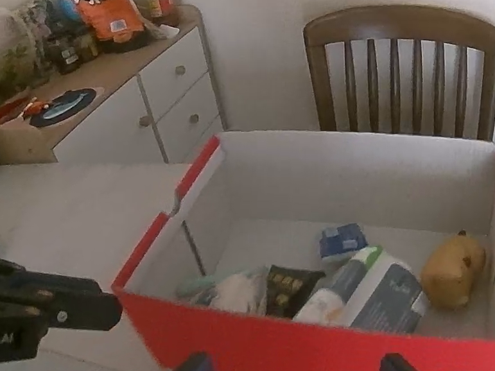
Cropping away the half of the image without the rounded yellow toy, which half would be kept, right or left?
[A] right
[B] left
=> A
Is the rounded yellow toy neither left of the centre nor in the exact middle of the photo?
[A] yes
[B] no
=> A
